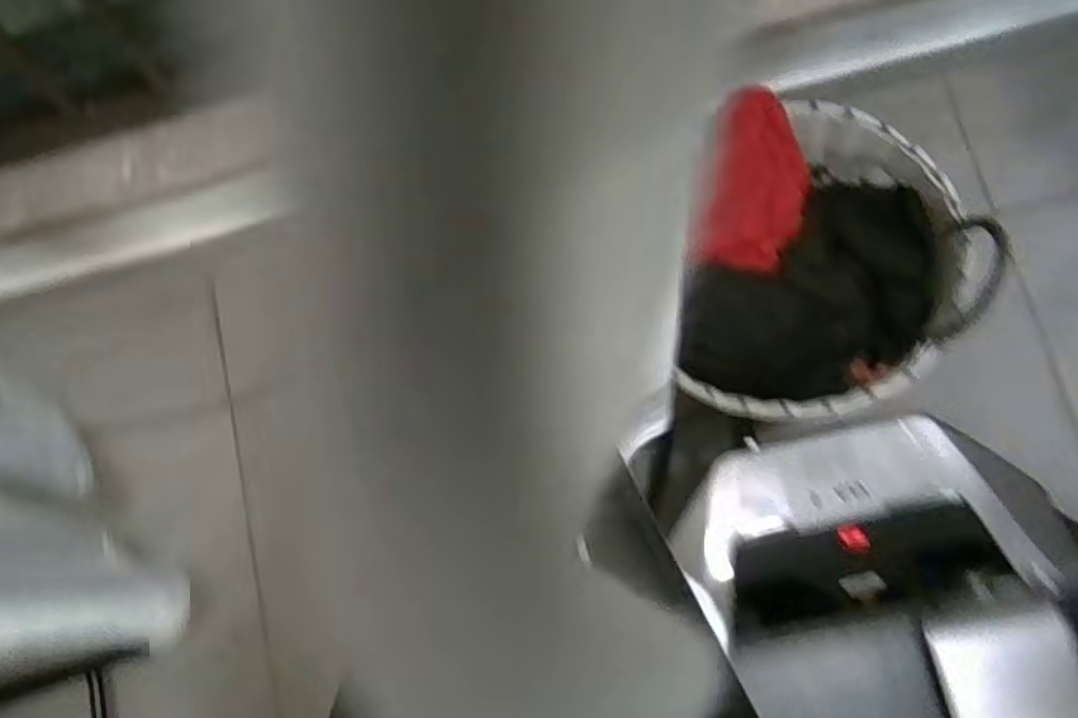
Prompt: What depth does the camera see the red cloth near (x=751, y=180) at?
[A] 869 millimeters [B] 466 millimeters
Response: [A]

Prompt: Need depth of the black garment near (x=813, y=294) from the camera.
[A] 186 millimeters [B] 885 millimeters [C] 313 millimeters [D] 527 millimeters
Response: [B]

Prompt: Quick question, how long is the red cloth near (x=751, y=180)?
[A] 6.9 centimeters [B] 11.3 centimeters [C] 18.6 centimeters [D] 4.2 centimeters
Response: [C]

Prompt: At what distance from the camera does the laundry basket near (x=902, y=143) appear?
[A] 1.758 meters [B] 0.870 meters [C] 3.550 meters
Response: [B]

